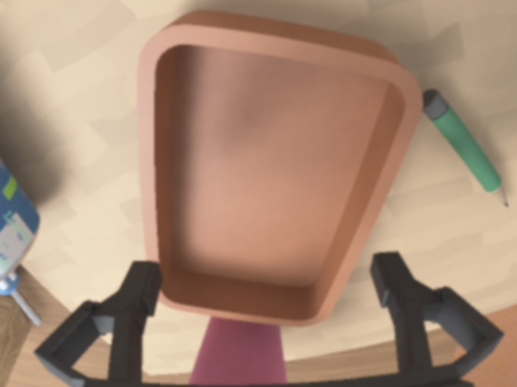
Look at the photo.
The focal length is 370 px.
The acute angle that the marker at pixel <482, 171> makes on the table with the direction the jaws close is 42 degrees.
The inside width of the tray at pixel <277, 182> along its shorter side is 9.4 cm.
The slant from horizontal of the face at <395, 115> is 89 degrees.
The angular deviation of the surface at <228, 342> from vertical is 8 degrees.
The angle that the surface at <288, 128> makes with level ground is 0 degrees.
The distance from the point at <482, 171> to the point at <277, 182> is 10.8 cm.
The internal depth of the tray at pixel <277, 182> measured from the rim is 2.7 cm.
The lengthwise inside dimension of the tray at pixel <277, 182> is 15.1 cm.
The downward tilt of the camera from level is 53 degrees.
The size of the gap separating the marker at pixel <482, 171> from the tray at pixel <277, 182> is 1.0 cm.
